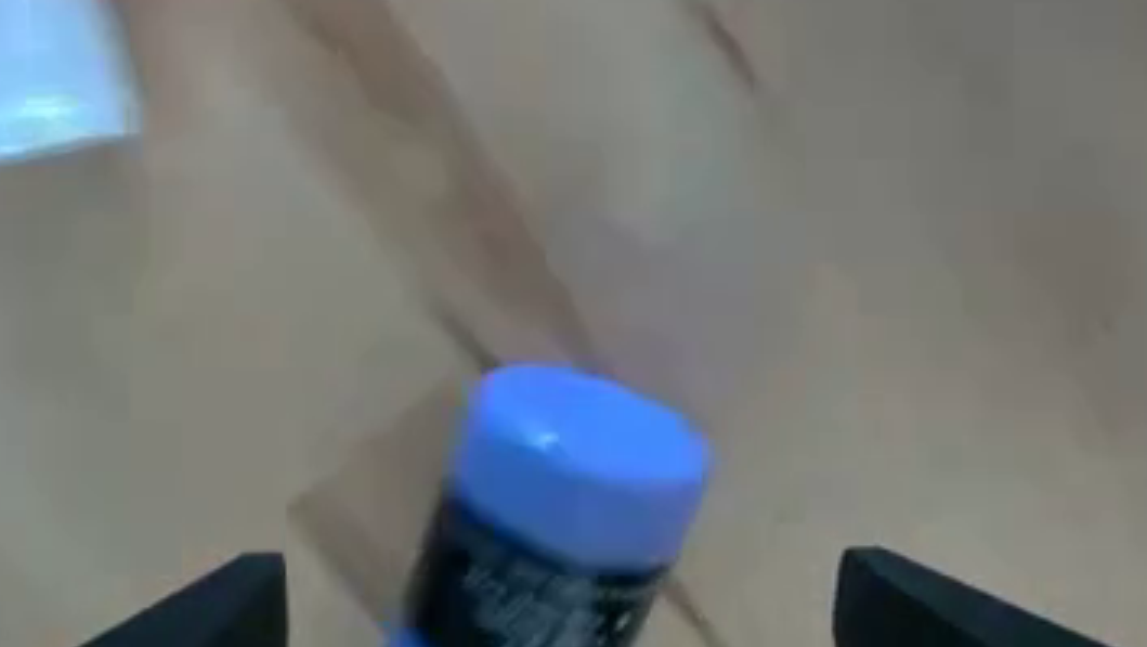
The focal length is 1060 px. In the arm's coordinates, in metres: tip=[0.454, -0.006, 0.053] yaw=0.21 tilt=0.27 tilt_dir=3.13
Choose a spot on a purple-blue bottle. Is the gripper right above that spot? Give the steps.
Purple-blue bottle: at (528, 645)
Spot straight below the gripper: (625, 514)
Offset right in the image ≈ -0.012 m
Offset up in the image ≈ -0.019 m
Image right, in the arm's axes = (cos(yaw), sin(yaw)) = (cos(0.21), sin(0.21)) = (0.978, 0.208)
Image up, in the arm's axes = (-sin(yaw), cos(yaw)) = (-0.208, 0.978)
Move = offset right × image right + offset up × image up = -0.012 × (0.978, 0.208) + (-0.019) × (-0.208, 0.978) = (-0.008, -0.021) m
Target = tip + move = (0.454, -0.006) + (-0.008, -0.021) = (0.446, -0.027) m
Length of the move = √((-0.008)² + (-0.021)²) = 0.022 m
Lined up (within 0.02 m)? 0.022 ≥ 0.02, so no
